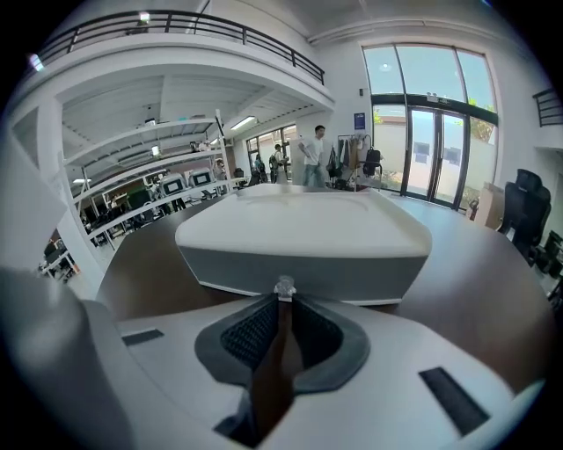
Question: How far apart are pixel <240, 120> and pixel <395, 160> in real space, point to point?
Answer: about 4.88 m

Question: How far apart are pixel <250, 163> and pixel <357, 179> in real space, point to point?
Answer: about 4.82 m

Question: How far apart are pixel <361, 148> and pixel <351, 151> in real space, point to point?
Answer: about 0.28 m

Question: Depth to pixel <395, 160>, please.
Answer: about 2.88 m

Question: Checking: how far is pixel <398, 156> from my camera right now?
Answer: about 2.79 m

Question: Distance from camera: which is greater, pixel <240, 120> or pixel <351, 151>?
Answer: pixel <240, 120>

